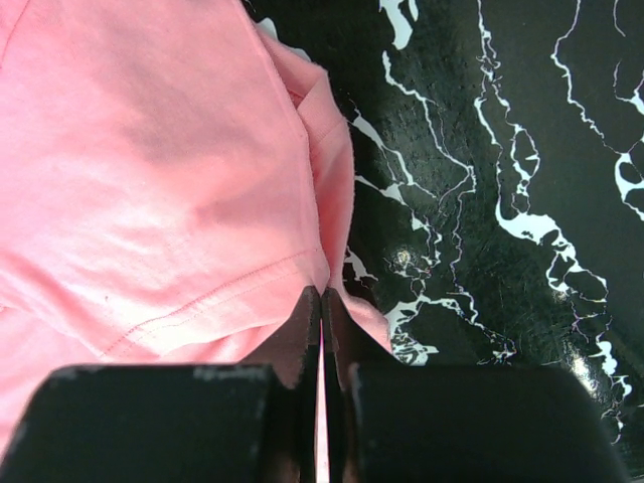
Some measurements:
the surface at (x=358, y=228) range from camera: 0.192 m.
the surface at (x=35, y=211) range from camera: 0.176 m.
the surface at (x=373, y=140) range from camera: 0.172 m.
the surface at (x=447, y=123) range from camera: 0.169 m.
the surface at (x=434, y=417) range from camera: 0.032 m.
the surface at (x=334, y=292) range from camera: 0.137 m.
